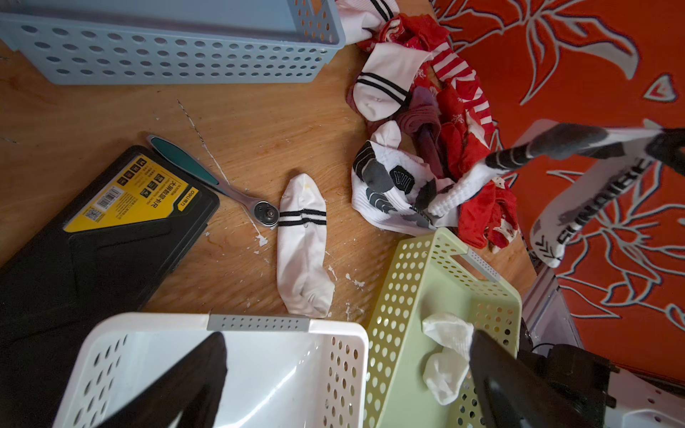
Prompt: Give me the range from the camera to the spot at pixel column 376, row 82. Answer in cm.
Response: 36.1

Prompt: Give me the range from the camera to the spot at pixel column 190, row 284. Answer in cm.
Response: 24.2

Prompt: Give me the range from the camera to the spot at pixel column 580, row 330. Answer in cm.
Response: 62.2

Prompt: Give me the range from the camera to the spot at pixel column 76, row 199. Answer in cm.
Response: 19.7

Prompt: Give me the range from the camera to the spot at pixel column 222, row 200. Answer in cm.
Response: 27.1

